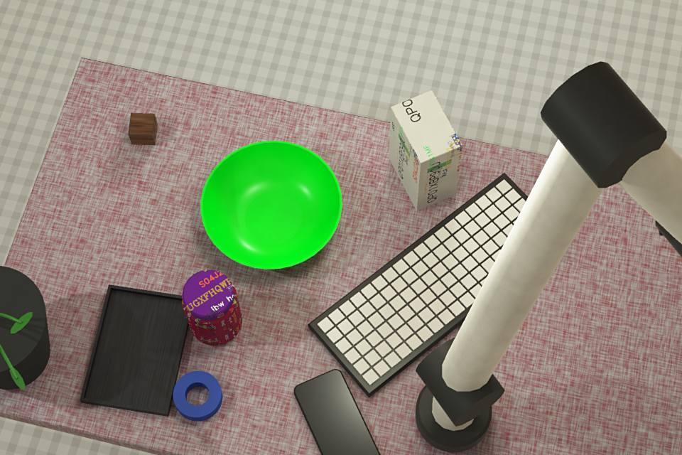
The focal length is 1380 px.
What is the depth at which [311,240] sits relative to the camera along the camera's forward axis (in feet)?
6.310

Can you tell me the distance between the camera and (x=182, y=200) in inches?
77.49

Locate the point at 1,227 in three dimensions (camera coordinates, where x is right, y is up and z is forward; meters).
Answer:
(-0.645, -0.001, 2.628)

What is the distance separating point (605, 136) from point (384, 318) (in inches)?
29.37

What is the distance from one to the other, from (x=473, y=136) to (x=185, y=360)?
100.8 cm

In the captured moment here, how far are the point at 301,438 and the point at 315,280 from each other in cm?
22.4

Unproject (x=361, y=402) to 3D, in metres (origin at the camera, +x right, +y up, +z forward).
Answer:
(0.027, -0.232, 1.844)

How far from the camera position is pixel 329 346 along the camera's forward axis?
6.107ft

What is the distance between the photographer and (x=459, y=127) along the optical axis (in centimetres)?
269.9

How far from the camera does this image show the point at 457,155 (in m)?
1.846

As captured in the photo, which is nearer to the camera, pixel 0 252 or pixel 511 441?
pixel 511 441

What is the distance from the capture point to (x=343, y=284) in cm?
191.2

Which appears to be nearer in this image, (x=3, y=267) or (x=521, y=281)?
(x=521, y=281)

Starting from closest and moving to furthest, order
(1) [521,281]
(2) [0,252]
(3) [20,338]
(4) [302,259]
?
(1) [521,281] → (3) [20,338] → (4) [302,259] → (2) [0,252]

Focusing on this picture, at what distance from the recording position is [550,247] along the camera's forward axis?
1.346m

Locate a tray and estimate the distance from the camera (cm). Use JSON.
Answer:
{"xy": [136, 351], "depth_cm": 187.5}

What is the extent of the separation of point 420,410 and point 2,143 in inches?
49.09

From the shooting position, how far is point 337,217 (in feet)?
6.239

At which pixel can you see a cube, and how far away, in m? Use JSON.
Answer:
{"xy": [143, 129], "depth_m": 1.976}
